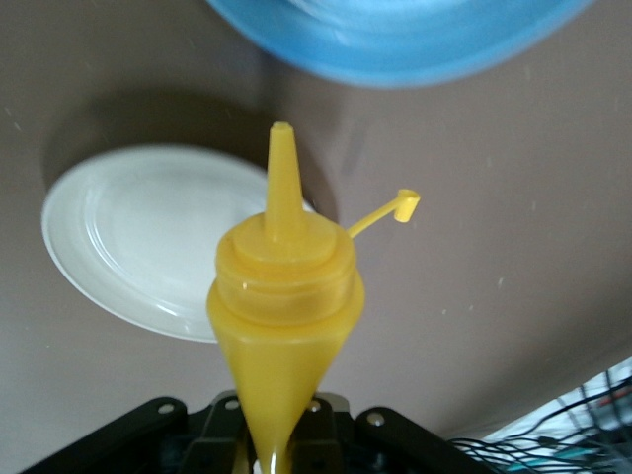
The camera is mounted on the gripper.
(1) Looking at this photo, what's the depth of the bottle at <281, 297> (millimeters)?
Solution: 91
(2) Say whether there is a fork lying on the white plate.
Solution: No, there isn't.
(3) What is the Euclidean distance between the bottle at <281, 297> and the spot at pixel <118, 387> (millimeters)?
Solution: 466
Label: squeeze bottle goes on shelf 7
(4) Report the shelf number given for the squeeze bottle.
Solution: Shelf 7
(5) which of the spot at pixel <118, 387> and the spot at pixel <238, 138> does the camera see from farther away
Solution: spot at pixel <118, 387>
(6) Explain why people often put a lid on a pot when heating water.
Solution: A lid traps heat and steam, so the water boils faster and uses less energy.
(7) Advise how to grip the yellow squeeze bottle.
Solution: Gently, so it doesn't squirt.
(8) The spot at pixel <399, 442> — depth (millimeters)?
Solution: 99
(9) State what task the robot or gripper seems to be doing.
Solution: It seems to be holding a yellow squeeze bottle over a table with plates, perhaps to move it or squeeze something out.
